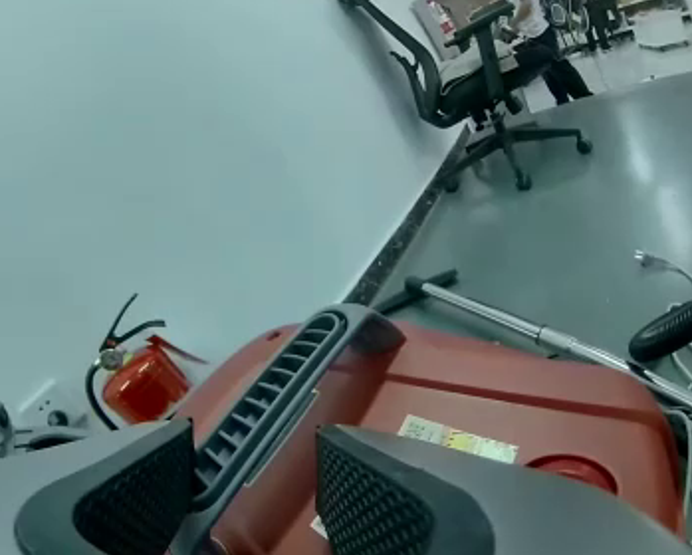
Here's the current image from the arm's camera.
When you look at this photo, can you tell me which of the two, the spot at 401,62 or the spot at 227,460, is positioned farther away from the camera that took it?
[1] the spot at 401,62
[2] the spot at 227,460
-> [1]
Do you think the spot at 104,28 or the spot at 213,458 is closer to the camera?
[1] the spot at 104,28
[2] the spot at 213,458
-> [2]
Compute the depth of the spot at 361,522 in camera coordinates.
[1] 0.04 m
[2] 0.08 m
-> [2]
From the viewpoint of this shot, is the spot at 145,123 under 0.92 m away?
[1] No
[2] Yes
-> [2]
